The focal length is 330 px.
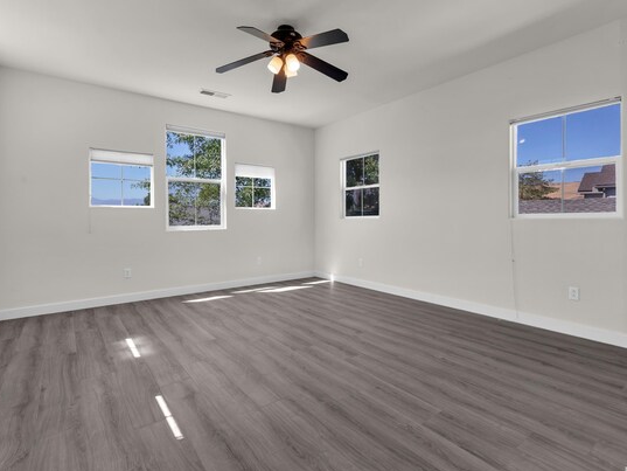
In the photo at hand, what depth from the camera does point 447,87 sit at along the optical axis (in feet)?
14.2

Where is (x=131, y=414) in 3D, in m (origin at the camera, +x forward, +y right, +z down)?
(1.95, -1.08, 1.05)

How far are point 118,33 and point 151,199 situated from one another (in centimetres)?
224

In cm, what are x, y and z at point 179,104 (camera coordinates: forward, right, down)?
(490, -202, -196)

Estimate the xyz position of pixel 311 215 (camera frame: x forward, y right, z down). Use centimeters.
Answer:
(661, -6, -40)

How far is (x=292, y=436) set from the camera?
1.78m

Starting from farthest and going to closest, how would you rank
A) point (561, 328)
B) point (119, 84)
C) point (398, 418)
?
1. point (119, 84)
2. point (561, 328)
3. point (398, 418)

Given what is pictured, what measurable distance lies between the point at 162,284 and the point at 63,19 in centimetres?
329

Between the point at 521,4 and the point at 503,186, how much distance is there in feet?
5.89

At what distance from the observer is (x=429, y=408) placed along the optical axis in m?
2.06

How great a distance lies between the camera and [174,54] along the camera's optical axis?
3428 millimetres

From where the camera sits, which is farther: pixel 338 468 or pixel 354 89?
pixel 354 89

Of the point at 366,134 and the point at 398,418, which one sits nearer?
the point at 398,418

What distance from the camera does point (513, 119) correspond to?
12.3ft

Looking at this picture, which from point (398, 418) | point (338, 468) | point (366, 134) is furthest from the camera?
point (366, 134)

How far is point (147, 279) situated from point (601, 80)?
5625mm

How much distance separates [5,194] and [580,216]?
6133 mm

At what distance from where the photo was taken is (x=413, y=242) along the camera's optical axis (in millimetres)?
4835

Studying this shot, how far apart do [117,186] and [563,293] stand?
213 inches

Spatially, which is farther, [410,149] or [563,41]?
[410,149]

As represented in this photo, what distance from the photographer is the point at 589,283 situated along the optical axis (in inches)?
129

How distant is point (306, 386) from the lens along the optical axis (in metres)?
2.31

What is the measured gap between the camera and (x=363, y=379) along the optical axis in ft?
7.95
